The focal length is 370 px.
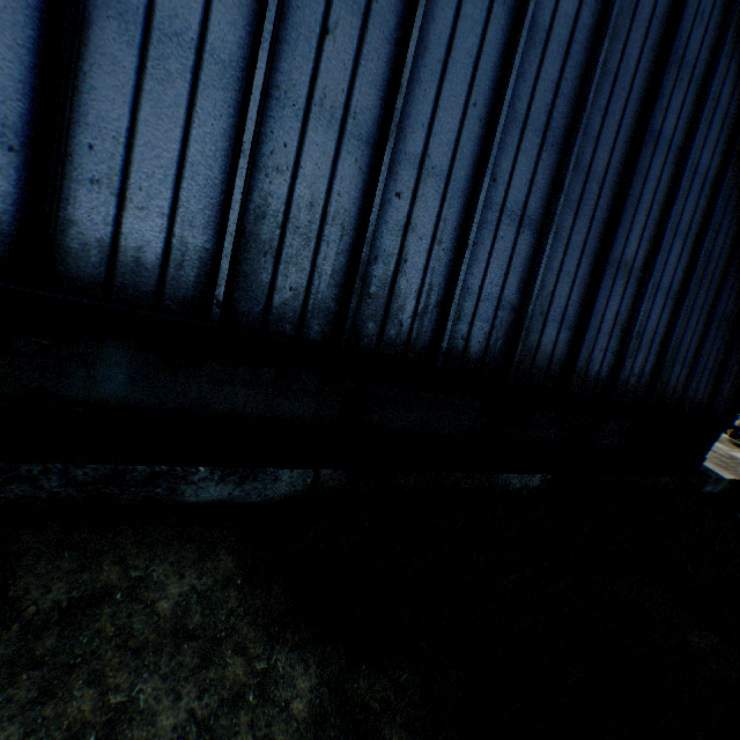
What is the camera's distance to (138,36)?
3.09 meters

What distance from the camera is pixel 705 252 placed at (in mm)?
7750

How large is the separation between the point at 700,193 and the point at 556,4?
4824 millimetres

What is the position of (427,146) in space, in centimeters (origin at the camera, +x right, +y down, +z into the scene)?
(69, -269, 445)

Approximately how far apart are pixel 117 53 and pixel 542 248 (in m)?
5.37

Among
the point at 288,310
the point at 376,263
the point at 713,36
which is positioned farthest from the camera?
the point at 713,36

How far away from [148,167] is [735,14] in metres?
9.80

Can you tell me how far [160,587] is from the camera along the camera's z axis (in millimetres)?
3373

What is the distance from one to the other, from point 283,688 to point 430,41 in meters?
6.56

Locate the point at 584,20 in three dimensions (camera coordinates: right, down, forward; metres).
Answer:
(2.96, -4.82, 5.10)

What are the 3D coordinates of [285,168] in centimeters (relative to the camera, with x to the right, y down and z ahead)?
(-87, -207, 380)

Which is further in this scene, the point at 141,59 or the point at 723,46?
the point at 723,46

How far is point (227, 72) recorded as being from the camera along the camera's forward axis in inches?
134

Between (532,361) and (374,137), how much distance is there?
408cm

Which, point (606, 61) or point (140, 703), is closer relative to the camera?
point (140, 703)

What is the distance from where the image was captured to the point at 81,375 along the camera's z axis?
3521 mm

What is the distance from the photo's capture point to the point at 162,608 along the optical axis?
10.6ft

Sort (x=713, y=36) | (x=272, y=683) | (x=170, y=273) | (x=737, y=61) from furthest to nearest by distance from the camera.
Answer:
(x=737, y=61)
(x=713, y=36)
(x=170, y=273)
(x=272, y=683)

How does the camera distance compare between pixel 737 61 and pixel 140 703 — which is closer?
pixel 140 703

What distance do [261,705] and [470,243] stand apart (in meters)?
5.17

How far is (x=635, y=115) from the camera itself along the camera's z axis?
234 inches

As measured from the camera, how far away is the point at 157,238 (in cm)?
344

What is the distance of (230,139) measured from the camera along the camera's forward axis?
3.53 m
